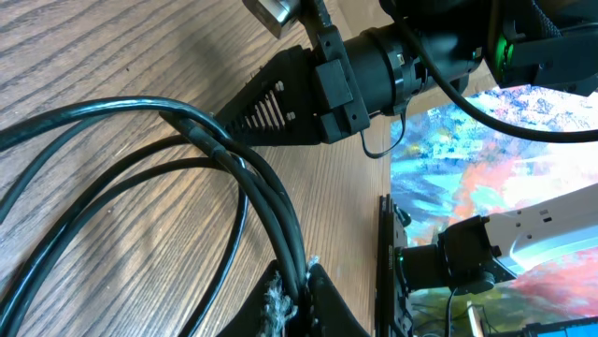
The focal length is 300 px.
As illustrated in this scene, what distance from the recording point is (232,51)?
300mm

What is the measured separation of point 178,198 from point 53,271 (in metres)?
0.077

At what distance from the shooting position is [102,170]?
16.3 centimetres

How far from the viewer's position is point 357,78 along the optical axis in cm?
20.5

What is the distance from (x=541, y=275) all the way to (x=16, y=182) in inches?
64.43

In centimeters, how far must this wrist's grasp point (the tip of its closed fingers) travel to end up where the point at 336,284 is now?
27.3

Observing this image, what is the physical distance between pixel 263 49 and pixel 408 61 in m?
0.200

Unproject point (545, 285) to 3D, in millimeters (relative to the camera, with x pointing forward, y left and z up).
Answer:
(1262, -1031, -486)

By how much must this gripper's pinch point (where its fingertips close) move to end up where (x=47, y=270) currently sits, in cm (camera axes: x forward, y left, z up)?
(3.5, 10.9, -1.0)

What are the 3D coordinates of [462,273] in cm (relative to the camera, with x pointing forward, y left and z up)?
(38.8, -20.9, -13.5)

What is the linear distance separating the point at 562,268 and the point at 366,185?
3.910 feet

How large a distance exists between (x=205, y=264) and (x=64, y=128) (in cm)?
11.3

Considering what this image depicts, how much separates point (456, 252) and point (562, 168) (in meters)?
0.784

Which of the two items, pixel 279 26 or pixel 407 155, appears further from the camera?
pixel 407 155

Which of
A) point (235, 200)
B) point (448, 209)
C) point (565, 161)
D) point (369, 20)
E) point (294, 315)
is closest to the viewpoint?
point (294, 315)

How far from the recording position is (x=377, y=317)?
1.338 feet

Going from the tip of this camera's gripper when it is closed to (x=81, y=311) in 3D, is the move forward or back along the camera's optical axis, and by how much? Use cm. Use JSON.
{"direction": "forward", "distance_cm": 4.2}

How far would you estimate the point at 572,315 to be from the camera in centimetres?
131.9

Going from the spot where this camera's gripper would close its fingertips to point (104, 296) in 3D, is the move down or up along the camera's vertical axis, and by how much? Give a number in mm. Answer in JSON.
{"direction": "down", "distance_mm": 28}

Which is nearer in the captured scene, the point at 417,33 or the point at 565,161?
the point at 417,33

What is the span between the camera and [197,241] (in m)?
0.202

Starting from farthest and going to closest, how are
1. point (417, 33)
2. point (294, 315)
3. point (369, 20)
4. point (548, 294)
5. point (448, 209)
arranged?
point (548, 294)
point (448, 209)
point (369, 20)
point (417, 33)
point (294, 315)

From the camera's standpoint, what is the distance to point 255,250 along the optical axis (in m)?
0.249

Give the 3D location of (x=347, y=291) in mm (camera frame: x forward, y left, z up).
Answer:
(361, -56, -146)

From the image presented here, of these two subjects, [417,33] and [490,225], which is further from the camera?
[490,225]

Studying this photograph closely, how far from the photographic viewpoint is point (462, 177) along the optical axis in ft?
3.351

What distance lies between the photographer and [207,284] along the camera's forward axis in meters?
0.199
